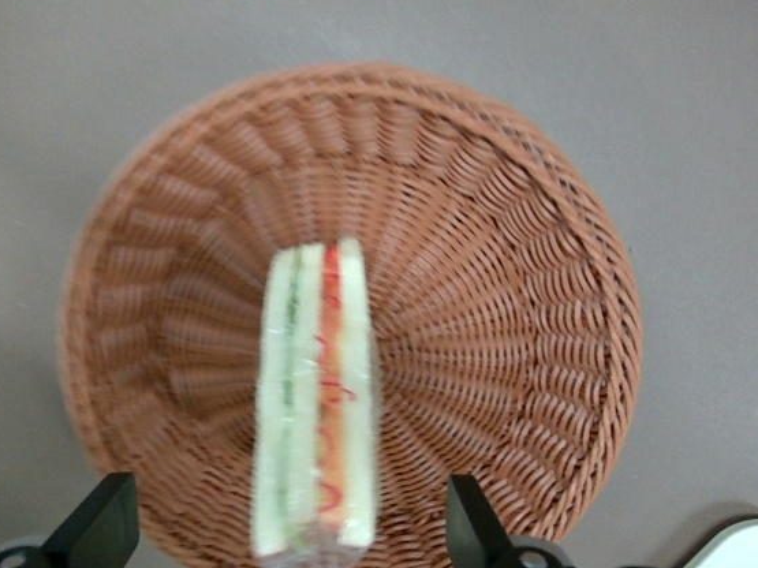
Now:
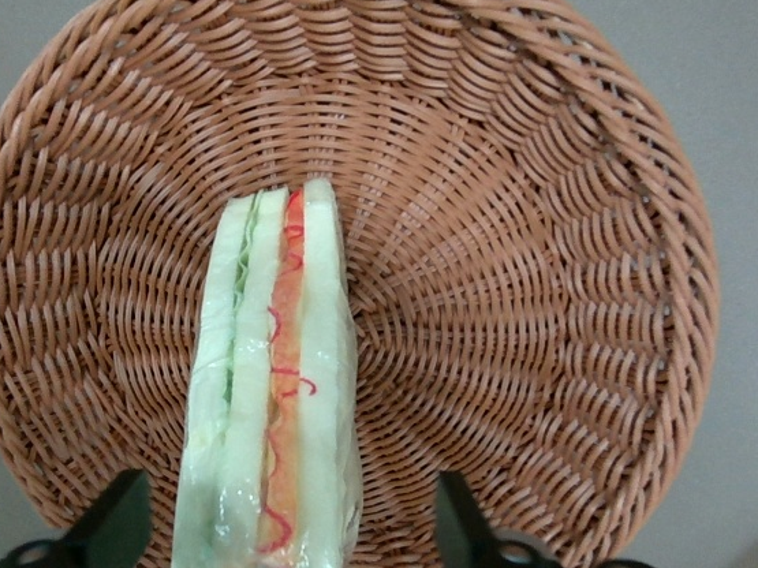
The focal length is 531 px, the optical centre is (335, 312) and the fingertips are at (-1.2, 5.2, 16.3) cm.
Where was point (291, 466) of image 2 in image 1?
[339, 451]
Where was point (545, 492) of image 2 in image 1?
[518, 482]
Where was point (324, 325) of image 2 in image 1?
[358, 350]
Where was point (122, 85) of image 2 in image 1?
[198, 161]
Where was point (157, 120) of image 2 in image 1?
[220, 186]
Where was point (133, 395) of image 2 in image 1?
[184, 403]
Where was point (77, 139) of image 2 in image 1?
[159, 201]
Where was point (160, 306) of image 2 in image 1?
[211, 330]
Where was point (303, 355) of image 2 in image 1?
[344, 372]
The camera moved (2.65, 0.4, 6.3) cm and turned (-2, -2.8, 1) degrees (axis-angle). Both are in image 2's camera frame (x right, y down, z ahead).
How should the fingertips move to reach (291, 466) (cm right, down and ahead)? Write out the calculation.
Match in image 1: (339, 451)
Lens distortion: small
With the camera's turn undone = (339, 451) rotated by (2, 2.8, -1) degrees = (367, 431)
Shift in x = 367 − 291 = 76 px
Pixels from centre = 367 − 335 = 32 px
Depth = (focal length × move right − pixels from centre × move ahead) ÷ shift = (531 × 2.65 − 32 × 6.3) ÷ 76 = (1407.15 − 201.6) ÷ 76 = 1205.55 ÷ 76 = 15.9 cm
Right of the camera = (x − centre x) × depth ÷ focal length = (291 − 335) × 15.9 ÷ 531 = -1.3 cm
Down from the camera = (y − centre y) × depth ÷ focal length = (466 − 312) × 15.9 ÷ 531 = 4.6 cm
Offset = (right, down, depth) − fingertips = (-1.3, 4.6, 15.9) − (-1.2, 5.2, 16.3) = (-0.1, -0.6, -0.4) cm
Between the fingers? yes
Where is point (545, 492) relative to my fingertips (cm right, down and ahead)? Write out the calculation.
Match in image 1: (518, 482)
Lens distortion: small
With the camera's turn undone = (518, 482) rotated by (2, 2.8, -1) degrees = (548, 461)
Shift in y = 461 − 492 = -31 px
Pixels from centre = 461 − 312 = 149 px
Depth = (focal length × move down − pixels from centre × move ahead) ÷ shift = (531 × 0.4 − 149 × 6.3) ÷ (-31) = (212.4 − 938.7) ÷ (-31) = -726.3 ÷ (-31) = 23.4 cm
Right of the camera = (x − centre x) × depth ÷ focal length = (545 − 335) × 23.4 ÷ 531 = 9.3 cm
Down from the camera = (y − centre y) × depth ÷ focal length = (492 − 312) × 23.4 ÷ 531 = 7.9 cm
Offset = (right, down, depth) − fingertips = (9.3, 7.9, 23.4) − (-1.2, 5.2, 16.3) = (10.5, 2.7, 7.1) cm
Between the fingers? no
